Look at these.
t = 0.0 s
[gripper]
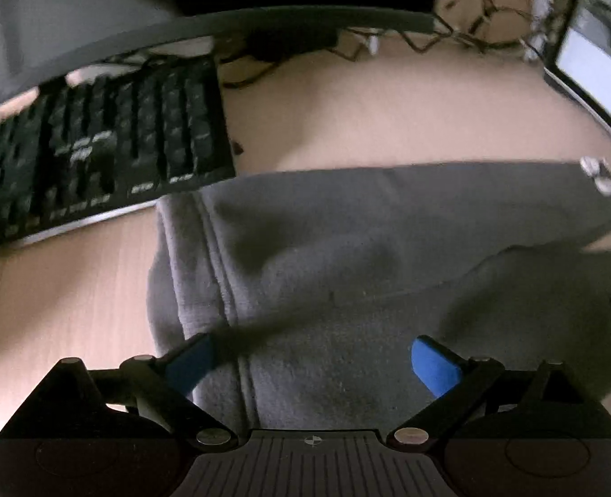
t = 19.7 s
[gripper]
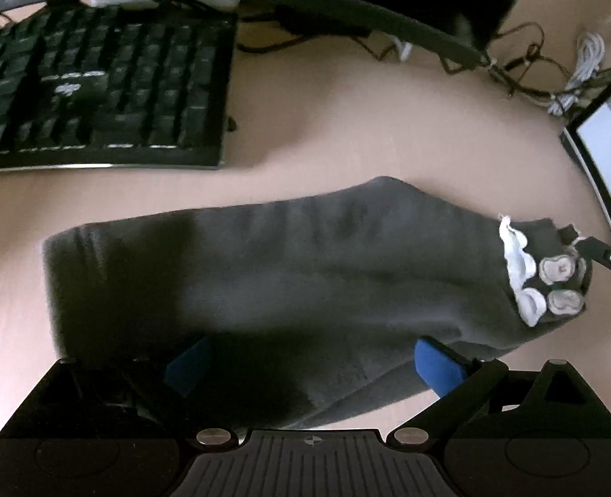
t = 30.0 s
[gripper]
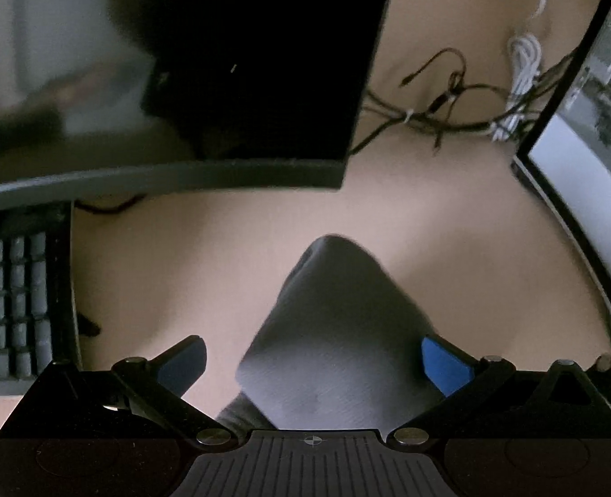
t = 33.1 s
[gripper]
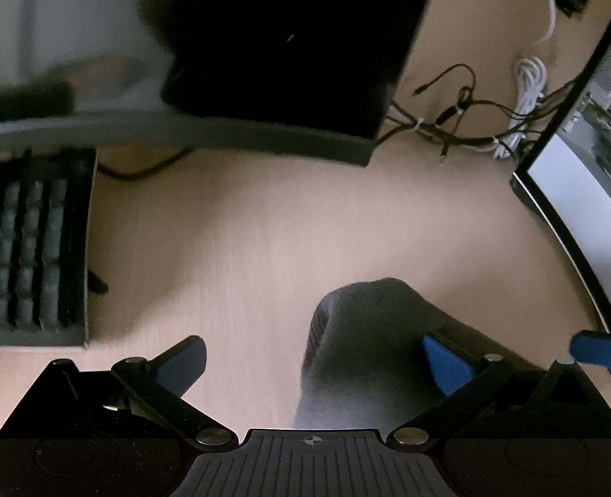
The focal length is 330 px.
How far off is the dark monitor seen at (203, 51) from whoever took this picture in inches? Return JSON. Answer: {"estimate_in": 5}
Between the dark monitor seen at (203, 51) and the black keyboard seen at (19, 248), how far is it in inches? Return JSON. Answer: {"estimate_in": 6}
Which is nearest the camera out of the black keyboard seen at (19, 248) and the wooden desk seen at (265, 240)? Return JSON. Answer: {"estimate": "black keyboard"}
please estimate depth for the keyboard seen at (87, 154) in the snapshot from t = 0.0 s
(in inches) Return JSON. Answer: {"estimate_in": 7}
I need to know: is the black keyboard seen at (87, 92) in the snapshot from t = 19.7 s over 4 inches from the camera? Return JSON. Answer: {"estimate": true}
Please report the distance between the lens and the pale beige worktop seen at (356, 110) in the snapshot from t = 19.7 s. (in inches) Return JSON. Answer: {"estimate_in": 10}
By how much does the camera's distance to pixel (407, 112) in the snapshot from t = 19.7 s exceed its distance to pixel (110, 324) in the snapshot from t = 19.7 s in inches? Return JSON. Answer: {"estimate_in": 6}
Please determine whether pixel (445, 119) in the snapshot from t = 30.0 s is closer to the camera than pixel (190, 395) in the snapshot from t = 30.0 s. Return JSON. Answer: {"estimate": false}
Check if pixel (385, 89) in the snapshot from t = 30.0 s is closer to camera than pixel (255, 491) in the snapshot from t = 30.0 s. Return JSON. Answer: {"estimate": false}
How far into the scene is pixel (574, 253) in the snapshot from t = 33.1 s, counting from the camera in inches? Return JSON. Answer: {"estimate_in": 13}
